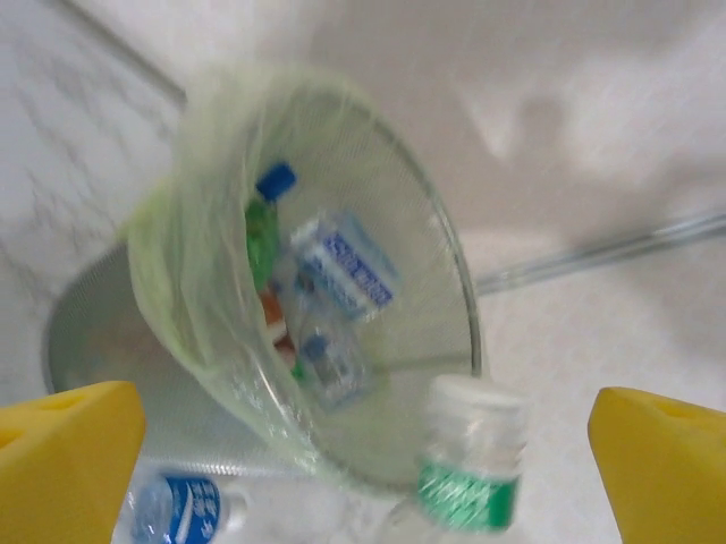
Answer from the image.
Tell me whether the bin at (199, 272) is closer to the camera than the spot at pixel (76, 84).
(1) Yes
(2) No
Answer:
1
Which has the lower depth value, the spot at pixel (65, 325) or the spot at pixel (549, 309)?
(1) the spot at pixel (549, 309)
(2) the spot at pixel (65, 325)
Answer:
2
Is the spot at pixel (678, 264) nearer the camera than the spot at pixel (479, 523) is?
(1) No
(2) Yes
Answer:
1
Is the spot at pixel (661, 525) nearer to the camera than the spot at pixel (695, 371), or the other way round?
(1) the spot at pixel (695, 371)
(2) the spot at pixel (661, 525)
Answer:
2
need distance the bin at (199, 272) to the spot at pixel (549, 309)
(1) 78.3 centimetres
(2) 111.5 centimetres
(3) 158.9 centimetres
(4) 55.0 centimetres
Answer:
1
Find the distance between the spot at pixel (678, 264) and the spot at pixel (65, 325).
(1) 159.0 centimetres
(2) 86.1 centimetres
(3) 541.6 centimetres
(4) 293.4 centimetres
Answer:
2
